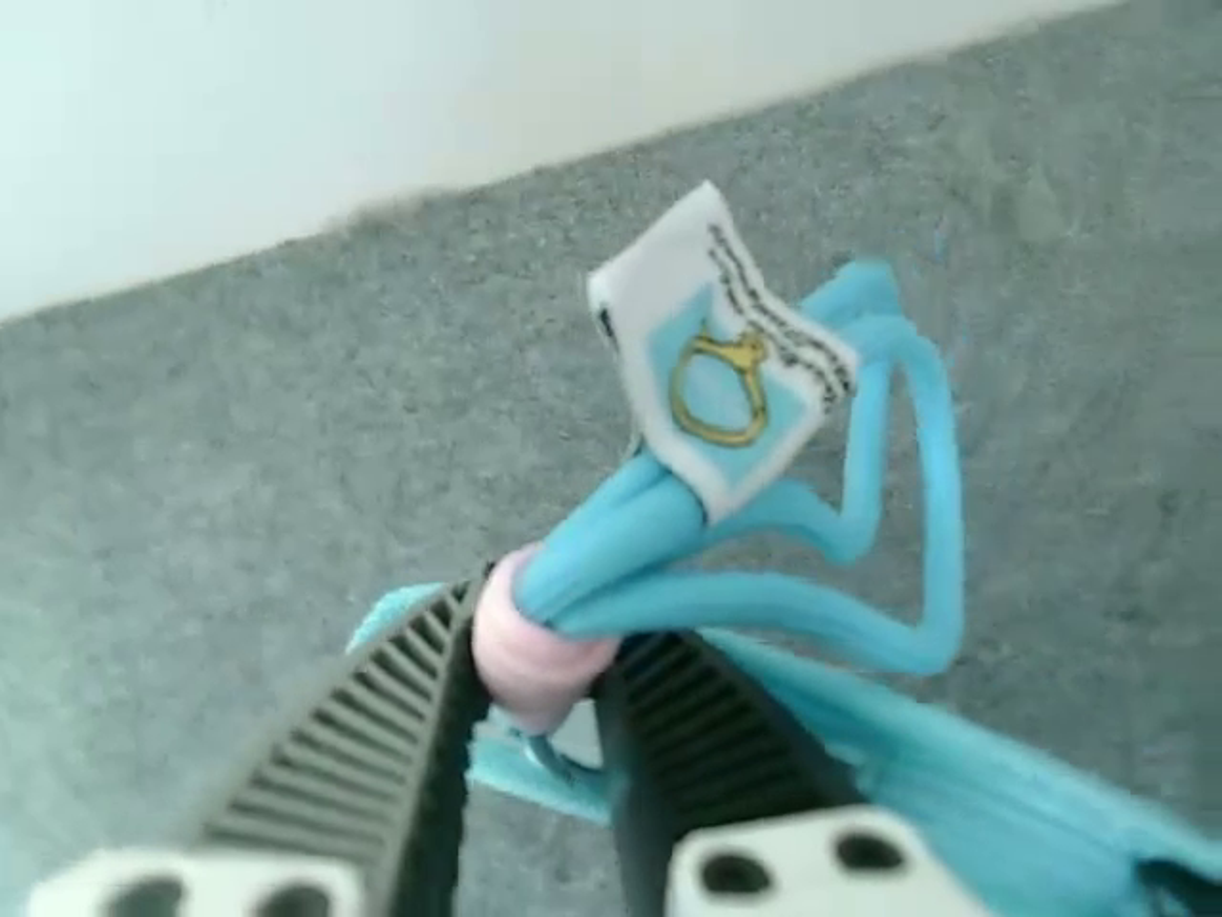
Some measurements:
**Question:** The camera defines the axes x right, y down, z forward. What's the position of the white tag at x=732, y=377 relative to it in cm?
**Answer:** (1.4, -1.0, 9.8)

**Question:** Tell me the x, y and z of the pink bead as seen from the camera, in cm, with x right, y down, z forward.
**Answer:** (-0.9, 2.5, 10.4)

